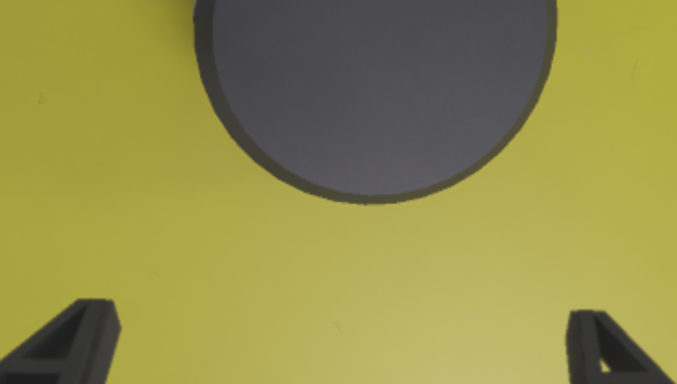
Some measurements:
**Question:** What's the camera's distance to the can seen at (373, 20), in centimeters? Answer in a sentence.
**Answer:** In camera coordinates, the can seen at (373, 20) has a depth of 22.9 cm.

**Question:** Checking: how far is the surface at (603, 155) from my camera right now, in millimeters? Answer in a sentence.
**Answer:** Relative to the camera, the surface at (603, 155) sits at a depth of 287 mm.

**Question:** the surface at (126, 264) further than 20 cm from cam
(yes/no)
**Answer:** Yes.

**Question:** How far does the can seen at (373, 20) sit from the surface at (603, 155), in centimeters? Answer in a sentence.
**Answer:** Measured in 3D, the distance from the surface at (603, 155) to the can seen at (373, 20) is 9.3 cm.

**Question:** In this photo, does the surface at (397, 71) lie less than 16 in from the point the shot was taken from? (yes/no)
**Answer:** Yes.

